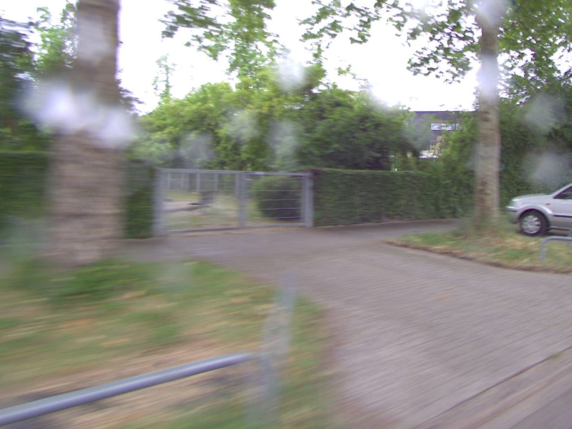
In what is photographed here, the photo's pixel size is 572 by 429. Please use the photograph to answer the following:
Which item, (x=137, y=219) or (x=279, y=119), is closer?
(x=137, y=219)

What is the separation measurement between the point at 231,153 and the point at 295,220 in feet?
36.5

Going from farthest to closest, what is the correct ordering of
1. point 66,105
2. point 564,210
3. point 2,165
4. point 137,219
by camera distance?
point 564,210 > point 137,219 > point 2,165 > point 66,105

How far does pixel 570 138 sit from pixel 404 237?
45.0 ft

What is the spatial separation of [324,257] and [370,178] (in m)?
5.14

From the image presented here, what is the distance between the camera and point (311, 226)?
11380 millimetres

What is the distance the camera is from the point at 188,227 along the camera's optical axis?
1044cm

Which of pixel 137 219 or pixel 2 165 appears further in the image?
pixel 137 219

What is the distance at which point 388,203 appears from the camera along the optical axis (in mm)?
12805

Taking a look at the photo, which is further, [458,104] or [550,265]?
[458,104]

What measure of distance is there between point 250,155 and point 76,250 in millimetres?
16875

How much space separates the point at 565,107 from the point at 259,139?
1266 cm

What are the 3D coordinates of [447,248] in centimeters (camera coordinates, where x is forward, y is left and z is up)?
(853, -294, -60)

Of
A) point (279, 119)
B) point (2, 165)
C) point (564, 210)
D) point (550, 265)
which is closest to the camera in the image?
point (550, 265)

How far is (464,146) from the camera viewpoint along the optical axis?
50.6 feet

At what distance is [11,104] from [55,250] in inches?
182

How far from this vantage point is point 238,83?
1977 centimetres

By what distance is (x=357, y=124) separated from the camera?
15883 millimetres

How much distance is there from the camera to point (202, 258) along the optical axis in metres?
7.17

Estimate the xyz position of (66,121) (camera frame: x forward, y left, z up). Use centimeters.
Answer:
(491, 216, 90)

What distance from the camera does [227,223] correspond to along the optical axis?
37.2 ft

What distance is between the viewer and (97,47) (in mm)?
4912

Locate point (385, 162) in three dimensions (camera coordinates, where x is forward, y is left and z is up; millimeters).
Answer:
(16067, -3421, 1724)
